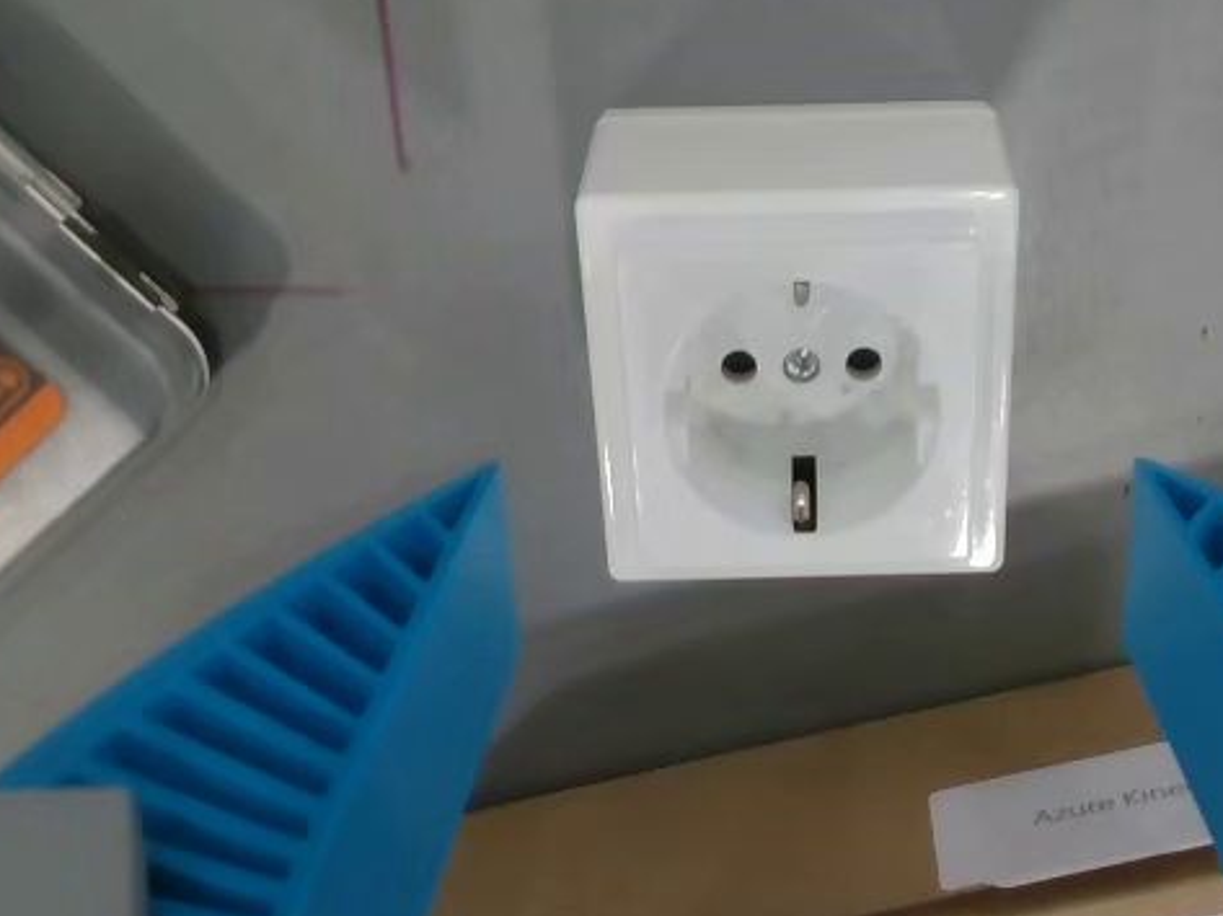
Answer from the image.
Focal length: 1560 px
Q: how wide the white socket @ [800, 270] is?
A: About 5.9cm.
